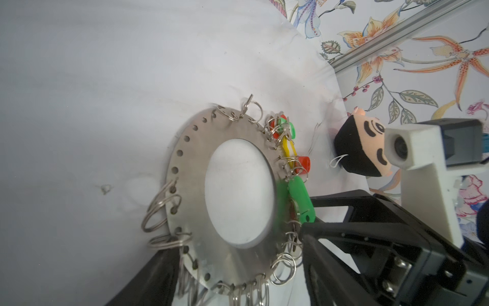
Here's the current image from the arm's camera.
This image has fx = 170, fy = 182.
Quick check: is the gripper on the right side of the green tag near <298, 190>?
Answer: Nope.
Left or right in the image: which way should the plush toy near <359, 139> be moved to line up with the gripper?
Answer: Left.
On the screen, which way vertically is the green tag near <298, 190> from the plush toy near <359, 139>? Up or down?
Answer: Down.
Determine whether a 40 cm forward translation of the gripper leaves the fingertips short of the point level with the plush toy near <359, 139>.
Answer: Nope.
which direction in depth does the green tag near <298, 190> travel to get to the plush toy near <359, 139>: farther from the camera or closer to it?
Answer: Farther.
